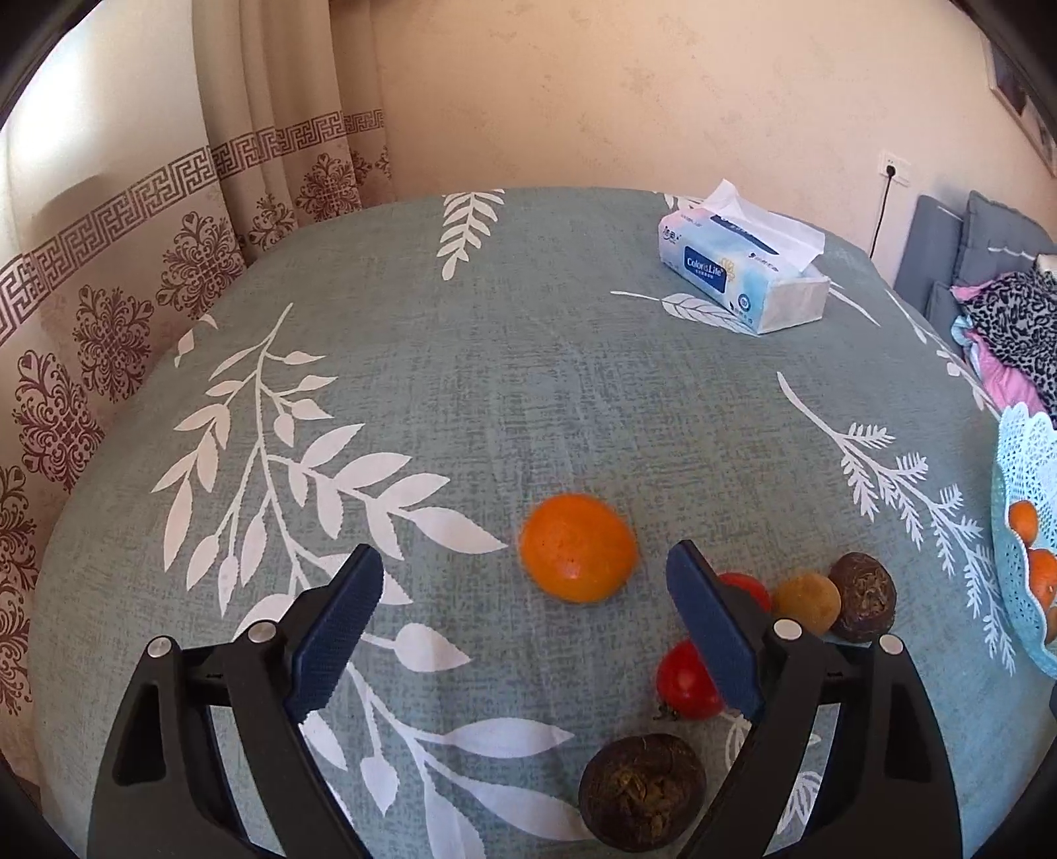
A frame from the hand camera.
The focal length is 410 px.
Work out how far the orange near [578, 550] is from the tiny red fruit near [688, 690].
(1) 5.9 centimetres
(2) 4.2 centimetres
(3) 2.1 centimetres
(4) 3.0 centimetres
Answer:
(1) 5.9 centimetres
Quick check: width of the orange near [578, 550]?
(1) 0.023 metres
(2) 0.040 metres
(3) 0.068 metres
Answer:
(2) 0.040 metres
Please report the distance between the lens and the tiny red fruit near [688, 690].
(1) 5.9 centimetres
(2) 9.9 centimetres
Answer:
(2) 9.9 centimetres
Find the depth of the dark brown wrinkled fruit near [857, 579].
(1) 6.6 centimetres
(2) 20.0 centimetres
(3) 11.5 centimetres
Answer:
(3) 11.5 centimetres
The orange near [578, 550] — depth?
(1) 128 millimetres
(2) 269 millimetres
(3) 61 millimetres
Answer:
(1) 128 millimetres
